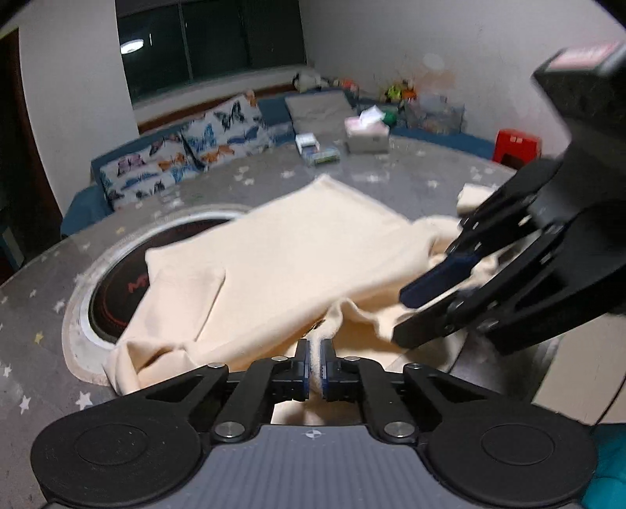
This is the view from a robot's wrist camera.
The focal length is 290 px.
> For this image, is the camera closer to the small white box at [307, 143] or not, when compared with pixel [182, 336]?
No.
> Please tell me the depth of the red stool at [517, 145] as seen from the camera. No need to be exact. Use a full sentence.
The distance from the camera to the red stool at [517, 145] is 134 centimetres.
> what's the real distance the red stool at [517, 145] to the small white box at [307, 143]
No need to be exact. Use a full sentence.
The real-world distance between the red stool at [517, 145] and the small white box at [307, 143] is approximately 153 centimetres.
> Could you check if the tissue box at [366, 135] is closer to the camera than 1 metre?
Yes.
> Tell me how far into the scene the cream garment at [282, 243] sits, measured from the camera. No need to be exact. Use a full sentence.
The cream garment at [282, 243] sits 32 centimetres from the camera.
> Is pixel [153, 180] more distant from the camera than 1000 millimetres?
Yes.
